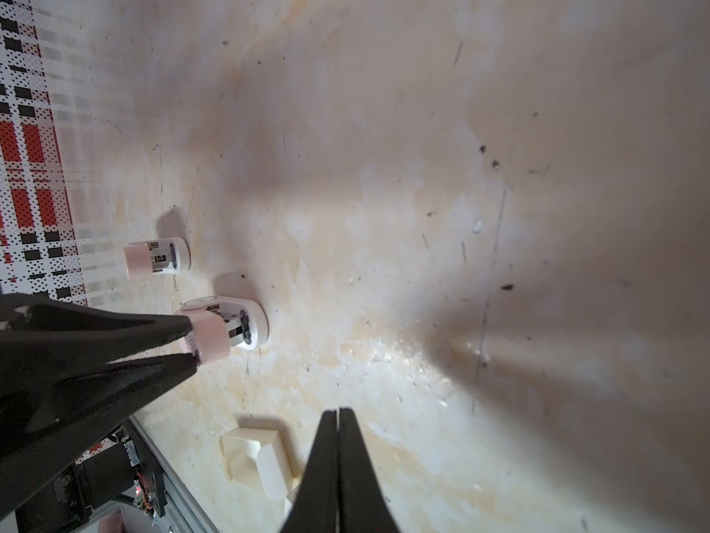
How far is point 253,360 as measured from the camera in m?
0.190

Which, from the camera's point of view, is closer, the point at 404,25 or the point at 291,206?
the point at 404,25

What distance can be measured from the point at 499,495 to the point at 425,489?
29 mm

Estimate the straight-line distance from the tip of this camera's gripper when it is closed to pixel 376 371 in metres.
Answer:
0.036

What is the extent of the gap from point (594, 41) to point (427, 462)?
13.0cm

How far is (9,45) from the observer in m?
0.506

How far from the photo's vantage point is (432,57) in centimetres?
9.1

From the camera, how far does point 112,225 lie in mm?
360

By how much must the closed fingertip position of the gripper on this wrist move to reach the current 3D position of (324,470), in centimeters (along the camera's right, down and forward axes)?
(0.0, -0.5, -2.6)

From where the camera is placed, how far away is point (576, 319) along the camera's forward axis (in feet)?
0.268

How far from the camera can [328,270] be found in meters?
0.133

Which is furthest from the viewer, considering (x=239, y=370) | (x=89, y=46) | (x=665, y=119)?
(x=89, y=46)

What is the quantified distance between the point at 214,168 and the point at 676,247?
20.1cm

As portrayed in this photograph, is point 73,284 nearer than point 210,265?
No

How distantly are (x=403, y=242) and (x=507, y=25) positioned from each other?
0.062 metres

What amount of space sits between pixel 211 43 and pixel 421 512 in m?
0.241

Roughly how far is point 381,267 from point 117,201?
366 millimetres

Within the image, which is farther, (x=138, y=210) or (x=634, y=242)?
(x=138, y=210)

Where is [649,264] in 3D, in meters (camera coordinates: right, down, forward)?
(0.066, -0.001, 0.071)

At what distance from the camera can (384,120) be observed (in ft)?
0.343

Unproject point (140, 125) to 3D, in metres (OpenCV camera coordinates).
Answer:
(-0.191, -0.117, 0.248)

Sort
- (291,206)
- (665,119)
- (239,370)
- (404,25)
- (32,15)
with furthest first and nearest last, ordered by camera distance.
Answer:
(32,15)
(239,370)
(291,206)
(404,25)
(665,119)

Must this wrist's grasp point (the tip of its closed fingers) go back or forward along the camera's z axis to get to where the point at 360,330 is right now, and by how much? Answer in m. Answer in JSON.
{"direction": "forward", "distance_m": 0.033}

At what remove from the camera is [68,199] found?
58.0 cm

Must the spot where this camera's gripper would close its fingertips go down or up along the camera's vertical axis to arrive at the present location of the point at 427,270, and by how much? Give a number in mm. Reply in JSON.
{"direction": "up", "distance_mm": 47}

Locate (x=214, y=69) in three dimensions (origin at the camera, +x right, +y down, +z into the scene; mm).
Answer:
(-81, -106, 164)

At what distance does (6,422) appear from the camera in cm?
10.8
